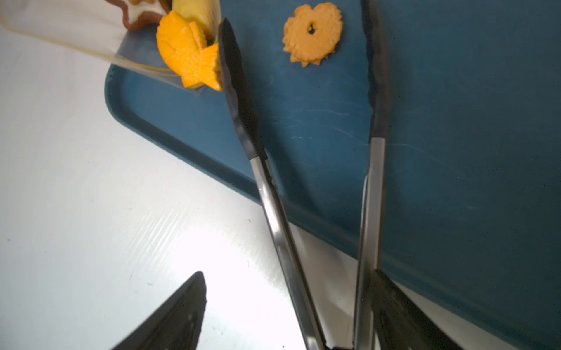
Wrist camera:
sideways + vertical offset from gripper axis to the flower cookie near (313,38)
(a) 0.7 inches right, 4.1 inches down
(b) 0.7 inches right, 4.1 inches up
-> b
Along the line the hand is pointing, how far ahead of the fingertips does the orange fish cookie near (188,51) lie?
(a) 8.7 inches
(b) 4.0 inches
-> b
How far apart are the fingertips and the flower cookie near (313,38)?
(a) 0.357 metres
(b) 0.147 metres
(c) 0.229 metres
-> b
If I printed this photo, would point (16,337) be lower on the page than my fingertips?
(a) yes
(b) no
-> a
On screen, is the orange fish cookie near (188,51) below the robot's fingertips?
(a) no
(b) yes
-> a
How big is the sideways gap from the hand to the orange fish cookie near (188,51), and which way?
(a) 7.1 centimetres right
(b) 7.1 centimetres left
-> b
